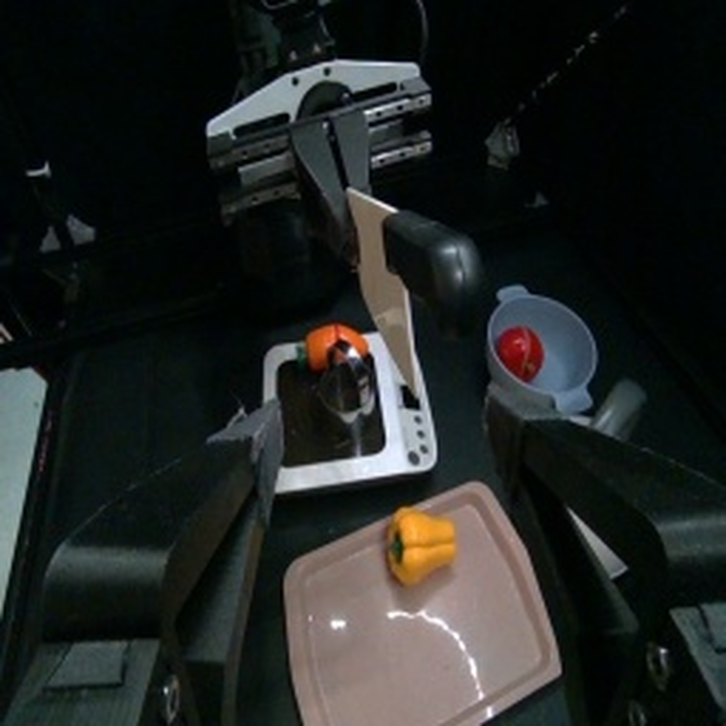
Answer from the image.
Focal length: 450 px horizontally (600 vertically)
depth at the yellow pepper	39 centimetres
the pink cutting board distance from lens	38 centimetres
the yellow pepper measured length	6 centimetres
